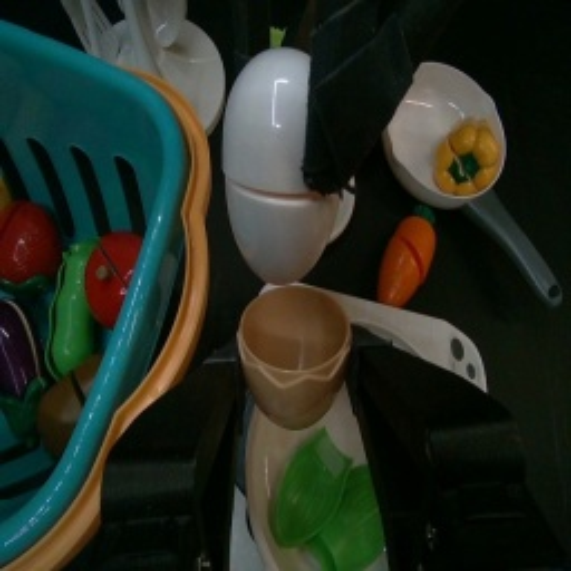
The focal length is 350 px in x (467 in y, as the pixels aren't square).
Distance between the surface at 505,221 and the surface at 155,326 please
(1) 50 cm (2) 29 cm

2

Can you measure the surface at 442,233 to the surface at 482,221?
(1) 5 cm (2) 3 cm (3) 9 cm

2

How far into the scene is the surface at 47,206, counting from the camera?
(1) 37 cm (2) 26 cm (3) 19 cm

2

